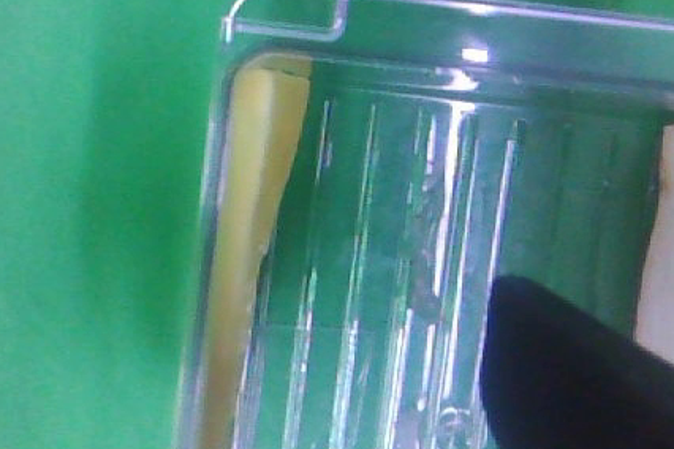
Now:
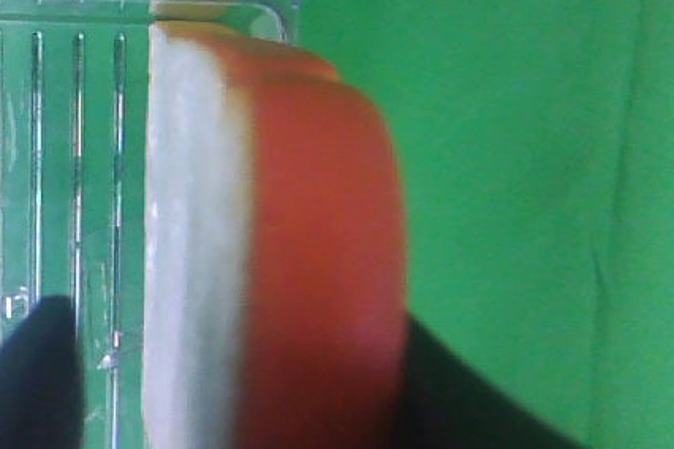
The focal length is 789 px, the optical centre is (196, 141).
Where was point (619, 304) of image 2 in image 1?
out of view
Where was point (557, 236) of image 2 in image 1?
out of view
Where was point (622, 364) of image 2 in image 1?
out of view
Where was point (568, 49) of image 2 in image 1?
out of view
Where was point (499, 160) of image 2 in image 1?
out of view
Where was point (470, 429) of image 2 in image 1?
on the gripper
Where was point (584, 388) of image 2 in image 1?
out of view
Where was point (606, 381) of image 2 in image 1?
out of view
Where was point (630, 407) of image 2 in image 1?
out of view
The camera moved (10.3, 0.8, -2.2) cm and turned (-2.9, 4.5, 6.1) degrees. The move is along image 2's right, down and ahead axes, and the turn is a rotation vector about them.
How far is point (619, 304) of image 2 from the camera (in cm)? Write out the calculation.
Match in image 1: out of view, so can't triangulate
Depth by eye ≈ 24.3 cm
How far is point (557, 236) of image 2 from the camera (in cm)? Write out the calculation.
Match in image 1: out of view, so can't triangulate
Depth by eye ≈ 23.9 cm
